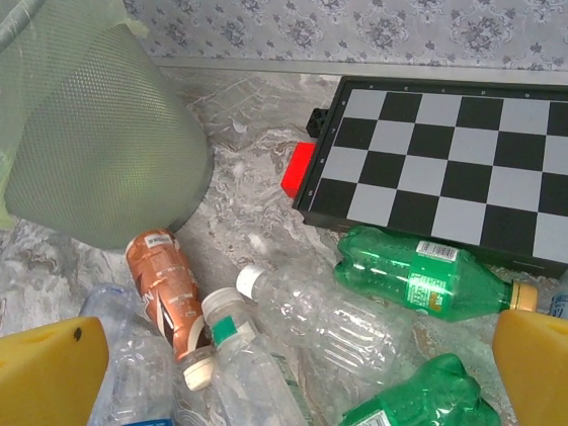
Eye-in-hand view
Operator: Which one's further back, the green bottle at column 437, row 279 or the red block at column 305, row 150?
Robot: The red block
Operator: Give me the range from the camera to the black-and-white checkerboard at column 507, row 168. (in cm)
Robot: 36 centimetres
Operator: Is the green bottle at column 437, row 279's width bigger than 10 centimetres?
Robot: No
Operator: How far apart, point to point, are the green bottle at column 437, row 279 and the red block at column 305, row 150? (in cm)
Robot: 21 centimetres
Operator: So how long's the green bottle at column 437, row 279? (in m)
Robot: 0.15 metres
